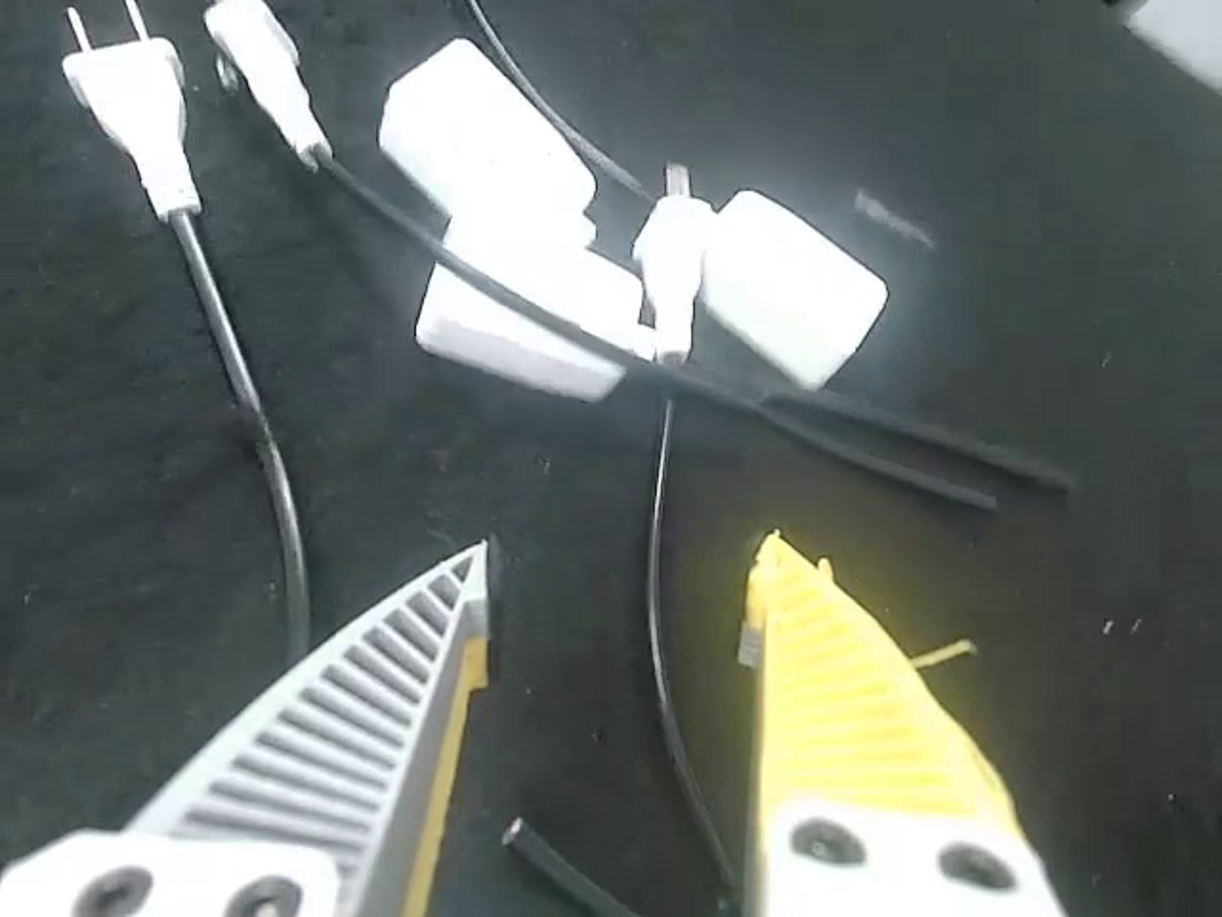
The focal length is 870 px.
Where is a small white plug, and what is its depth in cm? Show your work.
Position in the image: (252, 39)
Edges: (253, 94), (299, 60)
Size in the image = sqrt((299 - 253)^2 + (94 - 60)^2) = 57 px
True size ≈ 1.4 cm
Distance = focal length * true size / size in the image = 870 * 1.4 / 57 = 21.4 cm
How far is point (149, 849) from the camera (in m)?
0.071
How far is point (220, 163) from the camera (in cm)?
20.5
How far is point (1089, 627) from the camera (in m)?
0.232
